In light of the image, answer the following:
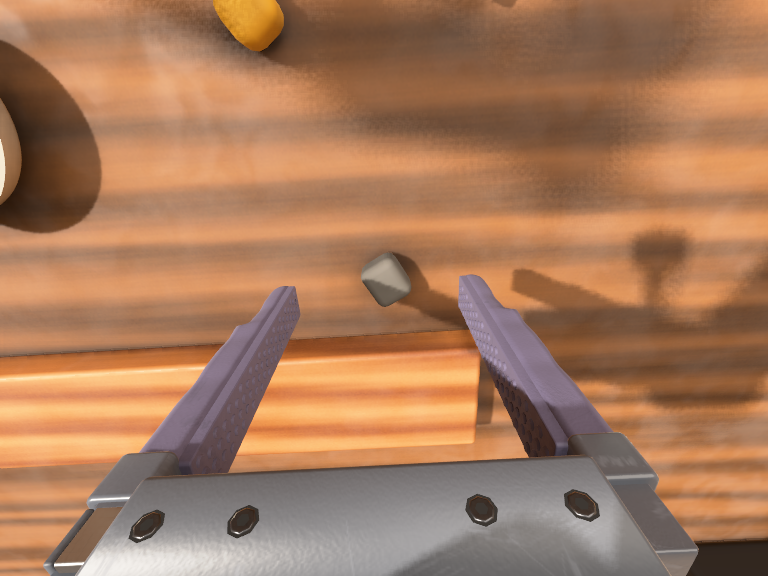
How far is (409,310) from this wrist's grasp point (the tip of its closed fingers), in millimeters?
81

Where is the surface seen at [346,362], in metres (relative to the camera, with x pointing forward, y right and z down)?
(0.227, -0.026, 0.051)

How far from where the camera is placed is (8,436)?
25.3 cm

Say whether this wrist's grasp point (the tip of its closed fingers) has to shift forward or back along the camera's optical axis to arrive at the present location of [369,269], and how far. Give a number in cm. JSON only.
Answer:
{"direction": "forward", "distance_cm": 4.4}

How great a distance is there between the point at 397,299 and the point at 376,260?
0.095 ft

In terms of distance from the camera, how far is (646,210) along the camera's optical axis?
0.711ft

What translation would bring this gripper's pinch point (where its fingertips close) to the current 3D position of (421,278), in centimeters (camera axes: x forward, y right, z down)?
(6.7, 3.0, -1.1)

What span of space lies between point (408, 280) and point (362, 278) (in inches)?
1.20

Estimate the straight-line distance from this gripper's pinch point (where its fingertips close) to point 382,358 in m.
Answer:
0.07

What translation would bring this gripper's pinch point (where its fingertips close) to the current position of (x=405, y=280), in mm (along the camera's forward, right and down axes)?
(46, 17, -9)

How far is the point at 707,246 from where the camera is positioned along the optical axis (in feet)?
0.74

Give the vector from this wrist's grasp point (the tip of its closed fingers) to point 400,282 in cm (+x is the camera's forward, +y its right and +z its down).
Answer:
(4.5, 1.4, -0.7)

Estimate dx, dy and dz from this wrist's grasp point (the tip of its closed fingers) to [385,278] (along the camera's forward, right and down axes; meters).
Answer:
(0.043, 0.004, -0.010)

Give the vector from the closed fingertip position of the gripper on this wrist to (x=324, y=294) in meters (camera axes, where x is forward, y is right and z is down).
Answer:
(0.071, -0.040, 0.001)

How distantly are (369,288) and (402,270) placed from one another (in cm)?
2.5

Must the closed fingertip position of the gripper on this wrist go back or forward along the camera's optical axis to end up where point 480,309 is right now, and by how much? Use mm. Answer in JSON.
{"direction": "back", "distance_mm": 38}

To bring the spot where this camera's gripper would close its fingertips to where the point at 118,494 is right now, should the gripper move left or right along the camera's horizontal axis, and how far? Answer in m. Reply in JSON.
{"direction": "left", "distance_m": 0.049}

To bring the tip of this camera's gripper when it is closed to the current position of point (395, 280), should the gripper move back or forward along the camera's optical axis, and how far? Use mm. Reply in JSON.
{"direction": "forward", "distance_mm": 44}

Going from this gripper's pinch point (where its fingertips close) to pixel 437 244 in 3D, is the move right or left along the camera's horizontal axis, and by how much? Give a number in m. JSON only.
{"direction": "right", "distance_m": 0.039}

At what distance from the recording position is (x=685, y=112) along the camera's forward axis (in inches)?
7.63
